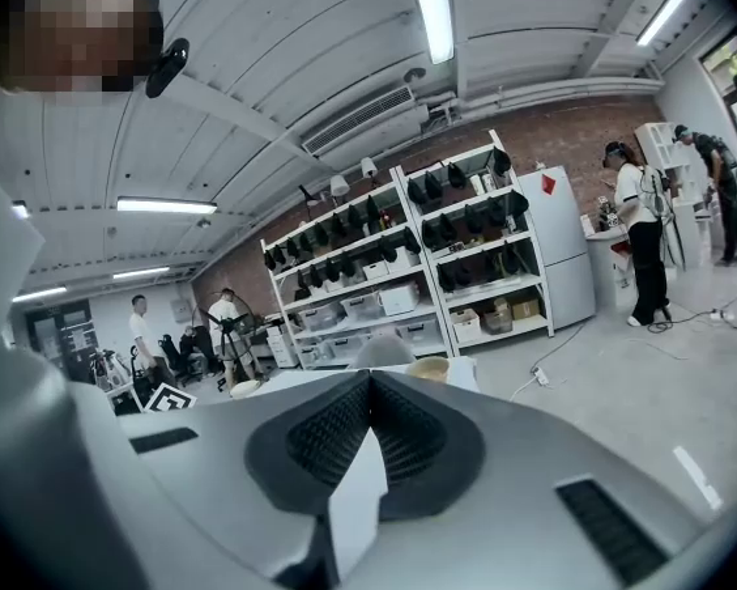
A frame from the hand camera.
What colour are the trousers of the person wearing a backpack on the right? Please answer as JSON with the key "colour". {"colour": "black"}
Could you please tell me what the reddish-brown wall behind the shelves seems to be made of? Brick
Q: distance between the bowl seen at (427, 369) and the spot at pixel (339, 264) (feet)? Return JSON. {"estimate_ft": 6.1}
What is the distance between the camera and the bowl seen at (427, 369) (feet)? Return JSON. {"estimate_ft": 1.7}
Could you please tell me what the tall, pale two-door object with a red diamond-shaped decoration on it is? It appears to be a refrigerator.
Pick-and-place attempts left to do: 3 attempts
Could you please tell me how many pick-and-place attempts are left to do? 3 attempts
